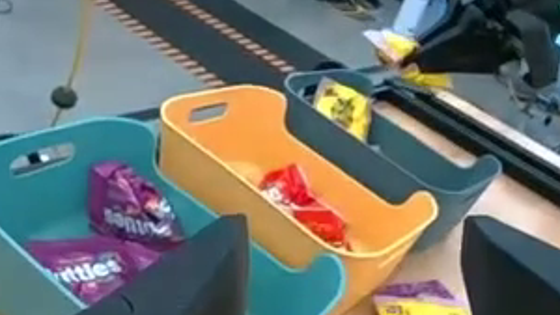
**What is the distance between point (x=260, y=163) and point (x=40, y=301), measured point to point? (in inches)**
They're about 11.5 inches apart.

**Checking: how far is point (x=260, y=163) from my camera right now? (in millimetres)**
Somewhere near 562 millimetres.

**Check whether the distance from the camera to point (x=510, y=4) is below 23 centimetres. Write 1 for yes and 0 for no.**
0

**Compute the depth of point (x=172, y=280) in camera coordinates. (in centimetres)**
Estimated at 8.0 centimetres.

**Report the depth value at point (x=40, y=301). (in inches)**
Approximately 11.6 inches.

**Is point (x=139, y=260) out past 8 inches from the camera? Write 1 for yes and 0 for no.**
1

